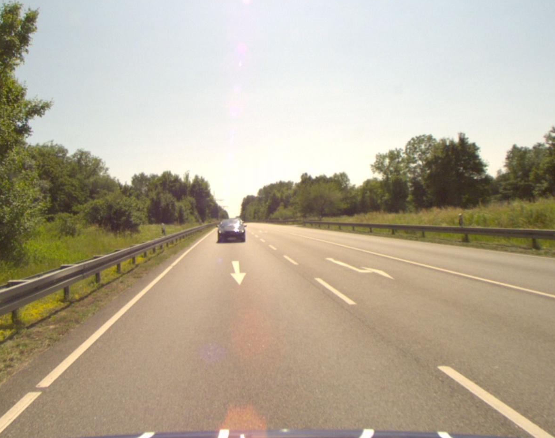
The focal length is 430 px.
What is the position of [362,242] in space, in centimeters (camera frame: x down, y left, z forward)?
(122, -414, 2281)

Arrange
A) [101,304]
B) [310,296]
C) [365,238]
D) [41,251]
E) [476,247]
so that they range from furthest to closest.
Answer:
1. [365,238]
2. [476,247]
3. [41,251]
4. [310,296]
5. [101,304]

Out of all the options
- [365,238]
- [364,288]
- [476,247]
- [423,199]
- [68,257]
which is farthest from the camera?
[423,199]

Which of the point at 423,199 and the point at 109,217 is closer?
the point at 109,217

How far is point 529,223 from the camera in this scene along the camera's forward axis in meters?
20.9

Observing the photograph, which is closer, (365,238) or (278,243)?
(278,243)

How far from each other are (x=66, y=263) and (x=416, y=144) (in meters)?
56.1

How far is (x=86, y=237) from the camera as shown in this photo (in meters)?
19.5

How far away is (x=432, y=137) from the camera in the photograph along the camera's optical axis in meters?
59.7

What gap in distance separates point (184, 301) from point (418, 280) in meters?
5.56

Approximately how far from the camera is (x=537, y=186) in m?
71.6

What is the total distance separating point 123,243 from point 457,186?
136 feet

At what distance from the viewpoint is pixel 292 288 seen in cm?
963

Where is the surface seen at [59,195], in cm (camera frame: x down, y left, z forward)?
(-291, 2746, 5009)

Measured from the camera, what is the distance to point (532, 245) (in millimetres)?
15535

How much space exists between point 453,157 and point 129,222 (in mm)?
38379

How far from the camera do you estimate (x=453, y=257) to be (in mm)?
15226

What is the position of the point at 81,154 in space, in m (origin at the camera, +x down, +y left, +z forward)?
(-11.15, 34.50, 70.29)

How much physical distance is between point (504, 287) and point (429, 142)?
177 feet

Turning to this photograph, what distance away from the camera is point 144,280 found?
1114 cm

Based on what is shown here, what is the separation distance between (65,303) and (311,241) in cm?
1781

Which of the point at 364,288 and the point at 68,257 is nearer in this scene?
the point at 364,288

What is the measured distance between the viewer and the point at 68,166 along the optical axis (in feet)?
195
